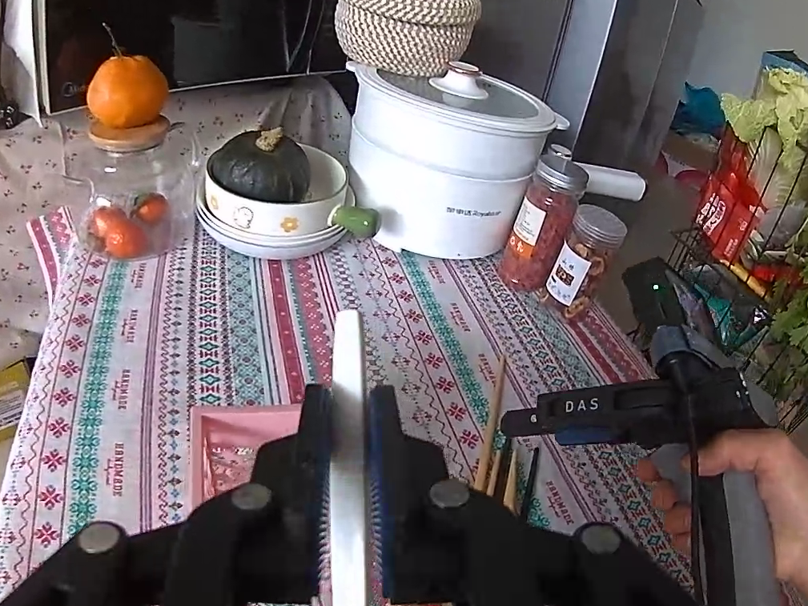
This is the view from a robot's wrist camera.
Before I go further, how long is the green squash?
10 centimetres.
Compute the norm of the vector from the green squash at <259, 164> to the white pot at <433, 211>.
18 centimetres.
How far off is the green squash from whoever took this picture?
46 centimetres.
